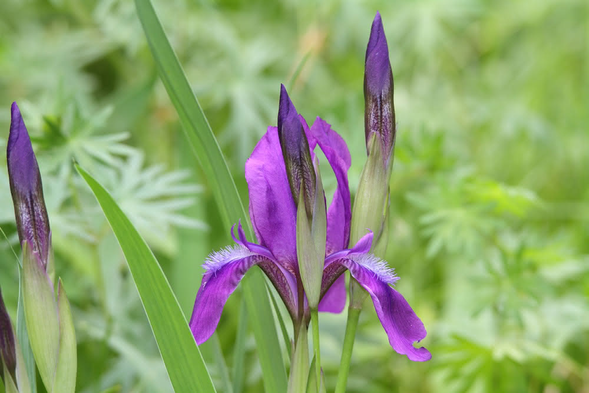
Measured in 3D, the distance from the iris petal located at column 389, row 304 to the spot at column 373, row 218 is 2.6 centimetres.
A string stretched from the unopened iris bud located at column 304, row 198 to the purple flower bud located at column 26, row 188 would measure 7.6 centimetres.
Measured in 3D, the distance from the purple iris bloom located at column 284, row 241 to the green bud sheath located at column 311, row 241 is 1.5 centimetres.
